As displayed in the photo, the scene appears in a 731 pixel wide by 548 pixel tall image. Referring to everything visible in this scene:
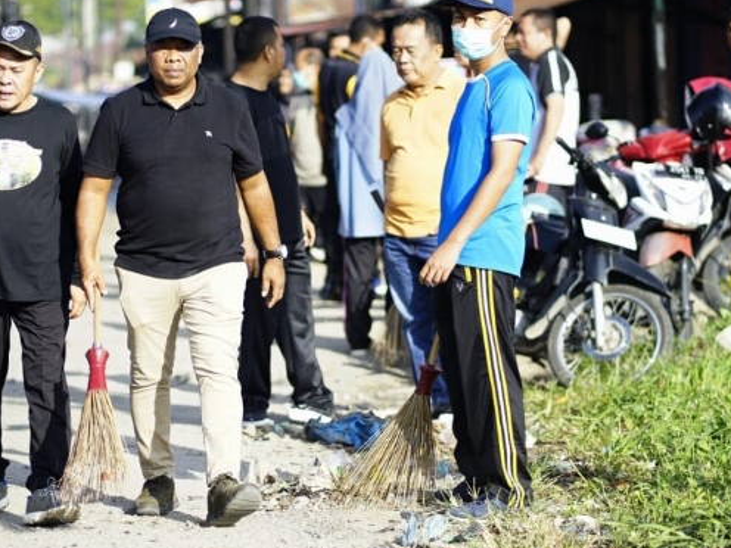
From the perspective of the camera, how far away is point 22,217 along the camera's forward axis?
265 inches

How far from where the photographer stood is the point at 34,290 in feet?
22.1

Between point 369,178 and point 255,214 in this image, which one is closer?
point 255,214

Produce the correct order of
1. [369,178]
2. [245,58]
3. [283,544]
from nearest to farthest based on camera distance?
[283,544], [245,58], [369,178]

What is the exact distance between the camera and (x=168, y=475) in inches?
274

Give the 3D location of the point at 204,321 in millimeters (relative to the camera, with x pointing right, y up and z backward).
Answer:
(-575, -171, -6774)

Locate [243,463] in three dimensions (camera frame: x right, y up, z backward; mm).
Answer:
(-506, -788, -7927)

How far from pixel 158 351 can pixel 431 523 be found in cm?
119

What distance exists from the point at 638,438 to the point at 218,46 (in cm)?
582

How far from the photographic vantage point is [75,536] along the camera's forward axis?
6.63 m

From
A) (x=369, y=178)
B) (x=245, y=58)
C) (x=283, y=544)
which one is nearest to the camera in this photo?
(x=283, y=544)

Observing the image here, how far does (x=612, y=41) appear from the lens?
25487 millimetres

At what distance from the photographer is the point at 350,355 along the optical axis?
11.1 metres

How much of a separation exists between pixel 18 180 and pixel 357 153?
360 cm

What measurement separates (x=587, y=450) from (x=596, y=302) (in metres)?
1.73

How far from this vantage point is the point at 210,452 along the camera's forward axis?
6.79 metres

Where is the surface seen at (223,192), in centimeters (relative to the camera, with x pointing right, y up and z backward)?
(-51, 29, -680)

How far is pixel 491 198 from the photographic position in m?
6.52

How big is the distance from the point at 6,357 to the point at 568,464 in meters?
2.23

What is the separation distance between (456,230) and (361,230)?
3524 mm

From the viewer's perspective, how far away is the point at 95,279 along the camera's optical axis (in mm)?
6807

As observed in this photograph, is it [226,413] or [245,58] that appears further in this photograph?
[245,58]

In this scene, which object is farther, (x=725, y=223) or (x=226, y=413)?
(x=725, y=223)
